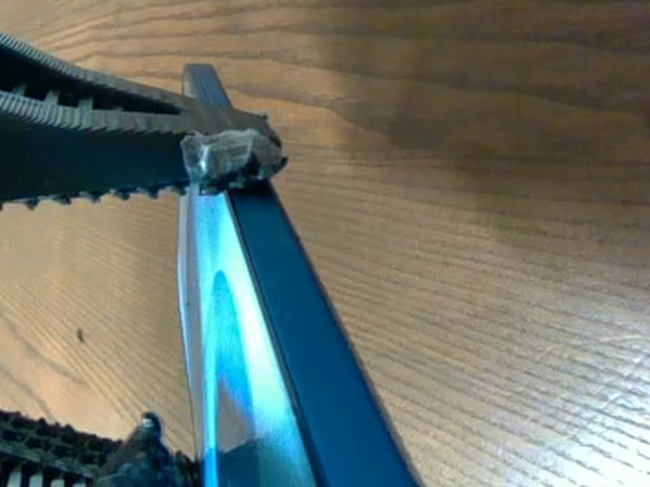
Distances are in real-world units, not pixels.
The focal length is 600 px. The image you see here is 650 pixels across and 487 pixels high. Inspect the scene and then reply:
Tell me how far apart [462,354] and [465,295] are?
0.061ft

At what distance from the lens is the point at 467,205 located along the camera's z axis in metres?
0.193

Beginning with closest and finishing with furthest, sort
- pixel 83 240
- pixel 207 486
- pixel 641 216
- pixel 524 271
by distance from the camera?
1. pixel 207 486
2. pixel 641 216
3. pixel 524 271
4. pixel 83 240

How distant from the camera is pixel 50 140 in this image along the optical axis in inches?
2.47

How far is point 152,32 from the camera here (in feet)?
1.112

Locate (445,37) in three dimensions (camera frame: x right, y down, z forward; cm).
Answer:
(3.7, -6.6, 20.0)

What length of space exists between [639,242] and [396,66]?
9.7 centimetres

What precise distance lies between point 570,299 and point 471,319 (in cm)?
3.0

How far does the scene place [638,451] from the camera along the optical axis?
159 millimetres

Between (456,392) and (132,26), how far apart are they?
11.45 inches

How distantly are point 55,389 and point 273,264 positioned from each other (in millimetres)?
452

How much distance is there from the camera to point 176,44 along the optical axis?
318 mm

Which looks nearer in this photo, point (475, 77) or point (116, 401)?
point (475, 77)

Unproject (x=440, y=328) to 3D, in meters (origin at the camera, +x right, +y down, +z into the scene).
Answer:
(0.036, 0.028, 0.200)

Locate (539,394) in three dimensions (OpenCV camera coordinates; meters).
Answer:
(0.059, 0.042, 0.177)

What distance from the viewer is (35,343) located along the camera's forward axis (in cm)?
48.8

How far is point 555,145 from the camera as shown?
17.5 cm

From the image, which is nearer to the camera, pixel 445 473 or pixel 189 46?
pixel 445 473

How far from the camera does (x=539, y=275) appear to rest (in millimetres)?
177

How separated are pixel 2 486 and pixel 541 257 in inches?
5.89

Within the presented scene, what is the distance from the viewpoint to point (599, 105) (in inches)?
6.58

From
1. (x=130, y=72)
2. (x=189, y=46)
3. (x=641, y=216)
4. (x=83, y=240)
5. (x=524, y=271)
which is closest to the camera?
(x=641, y=216)
